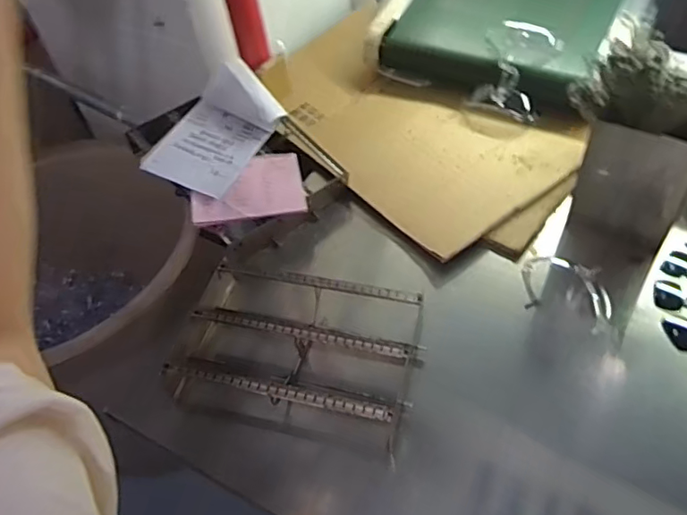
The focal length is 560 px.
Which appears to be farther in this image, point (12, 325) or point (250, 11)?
point (250, 11)

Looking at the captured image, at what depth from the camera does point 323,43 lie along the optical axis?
48.85 inches

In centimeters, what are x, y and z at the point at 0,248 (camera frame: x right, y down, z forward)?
(-20.2, -0.6, 33.6)

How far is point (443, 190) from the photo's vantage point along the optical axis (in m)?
0.950

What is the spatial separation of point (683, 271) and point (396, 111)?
58.6 cm

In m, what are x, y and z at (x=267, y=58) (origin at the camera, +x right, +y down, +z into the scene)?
(-0.142, -0.371, 1.043)

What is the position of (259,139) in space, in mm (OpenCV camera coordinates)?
(-144, -203, 966)

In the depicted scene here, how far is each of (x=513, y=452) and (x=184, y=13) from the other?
119.7 centimetres

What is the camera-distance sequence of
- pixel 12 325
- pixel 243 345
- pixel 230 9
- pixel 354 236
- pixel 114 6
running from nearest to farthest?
1. pixel 12 325
2. pixel 243 345
3. pixel 230 9
4. pixel 114 6
5. pixel 354 236

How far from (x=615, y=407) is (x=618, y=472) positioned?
16.0cm

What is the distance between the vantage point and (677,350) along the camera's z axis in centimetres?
75.7

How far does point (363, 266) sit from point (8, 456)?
1247 mm

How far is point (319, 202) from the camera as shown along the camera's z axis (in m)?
0.950

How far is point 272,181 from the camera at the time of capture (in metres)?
0.913

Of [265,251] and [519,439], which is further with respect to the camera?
[519,439]

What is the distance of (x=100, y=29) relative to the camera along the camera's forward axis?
46.70 inches

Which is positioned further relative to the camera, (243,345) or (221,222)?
(221,222)

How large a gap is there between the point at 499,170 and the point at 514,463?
742 millimetres

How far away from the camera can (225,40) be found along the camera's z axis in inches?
39.30

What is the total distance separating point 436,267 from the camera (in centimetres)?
86.6

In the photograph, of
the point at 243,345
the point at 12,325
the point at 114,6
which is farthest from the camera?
the point at 114,6

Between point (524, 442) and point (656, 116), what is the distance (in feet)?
2.917

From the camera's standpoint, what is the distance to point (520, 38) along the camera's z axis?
1.016 metres
